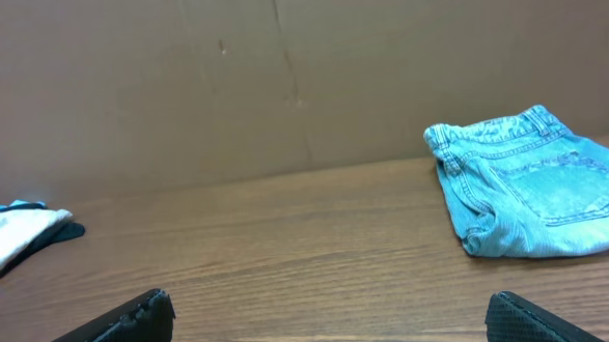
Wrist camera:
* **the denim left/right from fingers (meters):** 0.25 to the right
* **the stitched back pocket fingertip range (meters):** 0.40
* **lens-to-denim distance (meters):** 0.38
